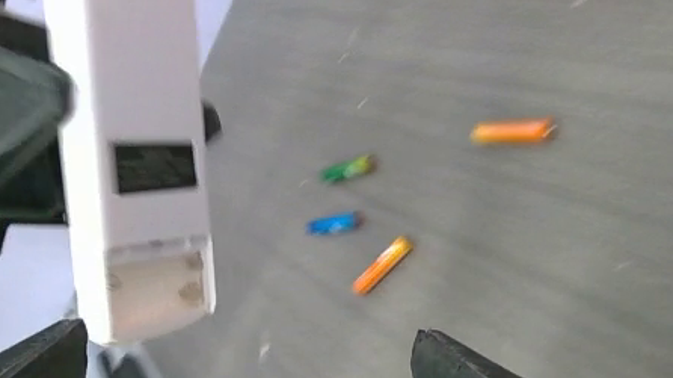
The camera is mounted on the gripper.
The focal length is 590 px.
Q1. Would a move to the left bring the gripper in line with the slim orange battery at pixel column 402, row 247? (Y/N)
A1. N

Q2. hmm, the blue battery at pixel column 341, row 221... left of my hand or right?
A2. Right

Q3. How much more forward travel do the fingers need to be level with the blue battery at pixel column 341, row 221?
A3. Roughly 7.4 inches

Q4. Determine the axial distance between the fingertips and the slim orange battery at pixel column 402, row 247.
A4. Roughly 5.7 inches

